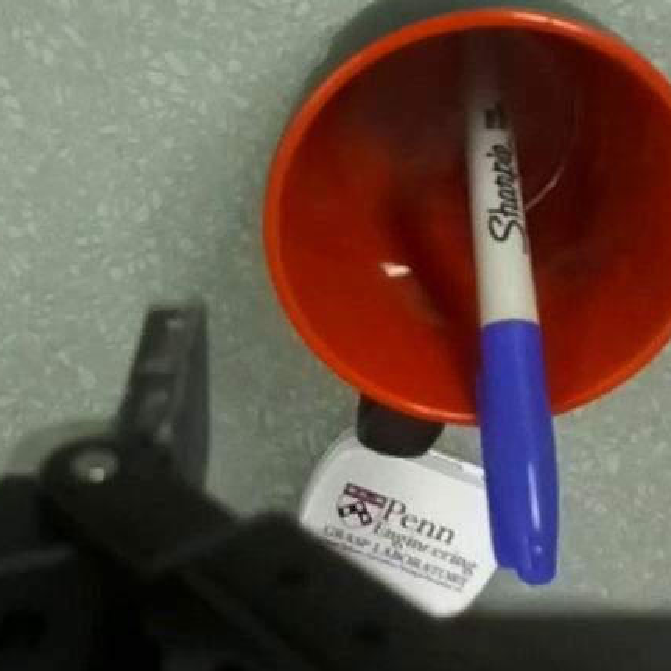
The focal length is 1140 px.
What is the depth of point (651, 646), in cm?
9.2
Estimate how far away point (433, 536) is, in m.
0.335
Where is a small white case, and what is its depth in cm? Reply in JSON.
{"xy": [394, 526], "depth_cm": 33.4}
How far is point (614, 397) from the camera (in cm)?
33.0
